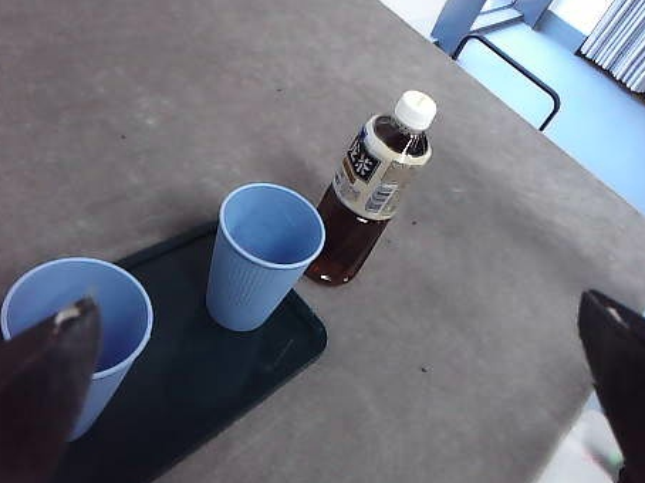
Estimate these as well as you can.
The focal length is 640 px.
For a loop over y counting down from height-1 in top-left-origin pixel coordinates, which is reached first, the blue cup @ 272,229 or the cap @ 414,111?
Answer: the blue cup
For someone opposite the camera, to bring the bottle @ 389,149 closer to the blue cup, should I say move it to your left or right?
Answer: right
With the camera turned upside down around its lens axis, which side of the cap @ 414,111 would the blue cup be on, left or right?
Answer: right
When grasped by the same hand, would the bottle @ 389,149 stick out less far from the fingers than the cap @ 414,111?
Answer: no
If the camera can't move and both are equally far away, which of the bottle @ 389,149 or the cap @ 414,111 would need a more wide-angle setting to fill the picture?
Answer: the bottle
